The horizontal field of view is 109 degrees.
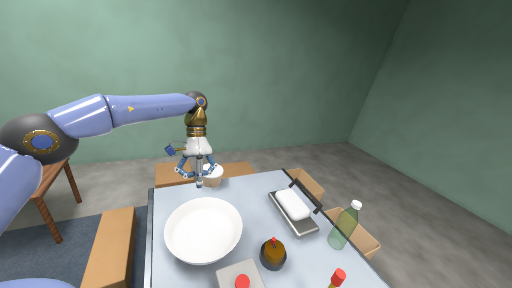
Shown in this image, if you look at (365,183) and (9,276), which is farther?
(365,183)

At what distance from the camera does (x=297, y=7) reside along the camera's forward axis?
238.7 centimetres

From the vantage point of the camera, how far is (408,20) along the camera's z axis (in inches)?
123.20

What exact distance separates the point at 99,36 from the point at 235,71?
1.410 m

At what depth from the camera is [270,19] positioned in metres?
2.318

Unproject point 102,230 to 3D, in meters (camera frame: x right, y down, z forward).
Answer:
(-1.142, 0.644, 1.356)

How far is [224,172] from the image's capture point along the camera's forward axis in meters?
1.918

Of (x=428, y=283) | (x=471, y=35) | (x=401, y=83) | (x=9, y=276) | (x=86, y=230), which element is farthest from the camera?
(x=401, y=83)

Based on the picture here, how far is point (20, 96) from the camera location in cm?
171.4

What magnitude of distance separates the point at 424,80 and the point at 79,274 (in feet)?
15.540

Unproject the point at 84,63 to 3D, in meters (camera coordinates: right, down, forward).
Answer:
(-1.685, -0.791, 1.790)

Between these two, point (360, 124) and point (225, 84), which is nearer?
point (225, 84)

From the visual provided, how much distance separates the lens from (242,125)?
2891mm

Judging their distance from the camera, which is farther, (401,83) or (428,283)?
(401,83)

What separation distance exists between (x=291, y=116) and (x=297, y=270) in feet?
9.095

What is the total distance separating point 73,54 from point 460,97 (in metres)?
4.787

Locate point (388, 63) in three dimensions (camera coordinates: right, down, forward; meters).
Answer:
(2.504, -1.521, 3.444)

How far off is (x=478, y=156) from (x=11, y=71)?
5393 millimetres

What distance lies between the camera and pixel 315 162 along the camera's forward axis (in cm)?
316.6

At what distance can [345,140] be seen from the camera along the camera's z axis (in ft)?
14.020

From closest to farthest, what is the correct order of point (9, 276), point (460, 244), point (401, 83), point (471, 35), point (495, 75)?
point (9, 276)
point (460, 244)
point (495, 75)
point (471, 35)
point (401, 83)

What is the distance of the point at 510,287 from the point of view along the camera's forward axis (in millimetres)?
1681

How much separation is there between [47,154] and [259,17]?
253.4cm
